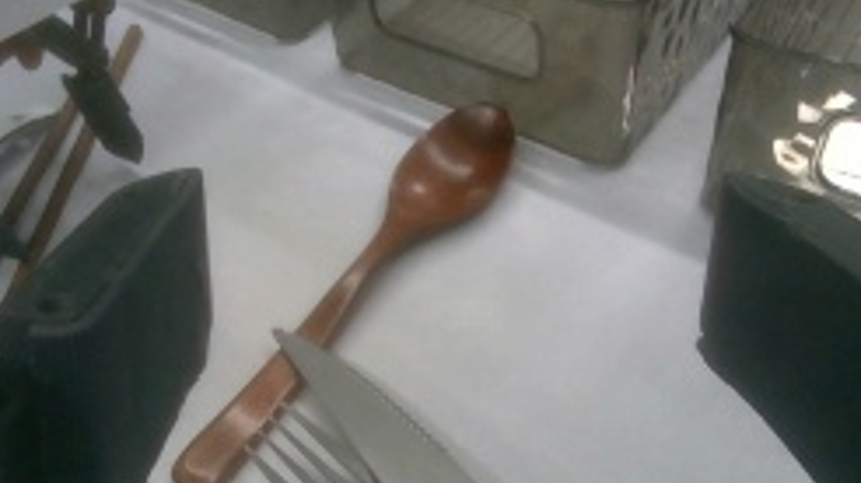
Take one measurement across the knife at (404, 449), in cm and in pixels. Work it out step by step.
Actual span ~ 1.8 cm
Edges: (374, 476), (424, 432)
Span in pixels = sqrt((424 - 374)**2 + (476 - 432)**2) = 67 px
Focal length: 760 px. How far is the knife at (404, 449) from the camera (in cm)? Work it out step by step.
Depth = focal length * actual span / span in pixels = 760 * 1.8 / 67 = 20.4 cm
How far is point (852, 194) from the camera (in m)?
0.242
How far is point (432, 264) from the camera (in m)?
0.278
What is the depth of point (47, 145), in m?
0.354
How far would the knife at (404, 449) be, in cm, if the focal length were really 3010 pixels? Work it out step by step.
Depth = focal length * actual span / span in pixels = 3010 * 1.8 / 67 = 80.9 cm
